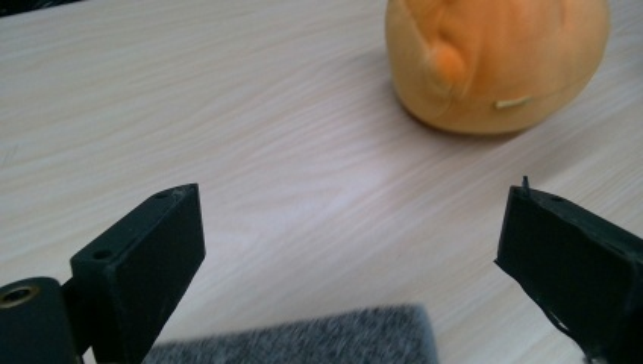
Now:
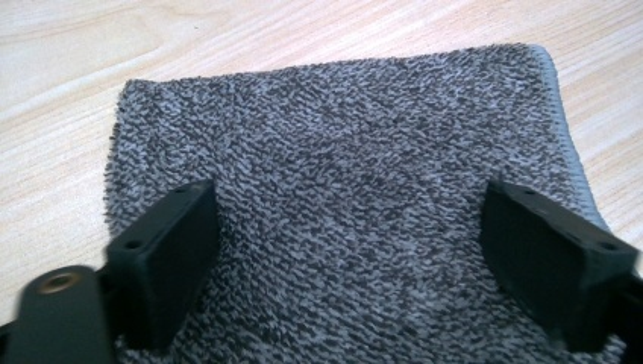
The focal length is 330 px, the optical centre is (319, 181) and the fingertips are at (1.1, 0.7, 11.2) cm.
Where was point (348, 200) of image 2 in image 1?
out of view
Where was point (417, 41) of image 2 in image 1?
[344, 287]
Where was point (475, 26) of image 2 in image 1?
[386, 271]
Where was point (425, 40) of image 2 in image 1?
[349, 285]
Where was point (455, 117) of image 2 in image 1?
out of view
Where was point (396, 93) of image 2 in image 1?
[320, 356]
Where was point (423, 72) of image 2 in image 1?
[341, 333]
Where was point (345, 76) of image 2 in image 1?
[283, 342]
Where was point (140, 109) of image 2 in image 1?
out of view
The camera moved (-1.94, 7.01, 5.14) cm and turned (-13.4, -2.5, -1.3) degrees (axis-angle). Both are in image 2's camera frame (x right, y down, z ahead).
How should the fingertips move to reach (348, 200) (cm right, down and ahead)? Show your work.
In image 1: out of view, so can't triangulate
Depth by eye ≈ 9.6 cm
Right of the camera = (x - centre x) * depth / focal length = (348 - 319) * 9.6 / 330 = 0.8 cm
Down from the camera = (y - centre y) * depth / focal length = (200 - 181) * 9.6 / 330 = 0.6 cm
From the fingertips = (right, down, depth) - fingertips = (0.8, 0.6, 9.6) - (1.1, 0.7, 11.2) = (-0.3, -0.1, -1.6) cm
If I closed now, would that point be between the fingertips? yes
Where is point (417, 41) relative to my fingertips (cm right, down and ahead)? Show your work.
In image 1: (344, 287)
Lens distortion: small
Without the rotation = (344, 287) rotated by (13.4, 2.5, 1.3) degrees = (356, 207)
Disparity in y = 207 - 41 = 166 px
Pixels from centre = 207 - 181 = 26 px
Depth = (focal length * move down - pixels from centre * move ahead) / disparity = (330 * 7.01 - 26 * 5.14) / 166 = (2313.3 - 133.64) / 166 = 2179.66 / 166 = 13.1 cm
Right of the camera = (x - centre x) * depth / focal length = (417 - 319) * 13.1 / 330 = 3.9 cm
Down from the camera = (y - centre y) * depth / focal length = (41 - 181) * 13.1 / 330 = -5.6 cm
From the fingertips = (right, down, depth) - fingertips = (3.9, -5.6, 13.1) - (1.1, 0.7, 11.2) = (2.8, -6.3, 1.9) cm
If I closed now, would that point be between the fingertips? no
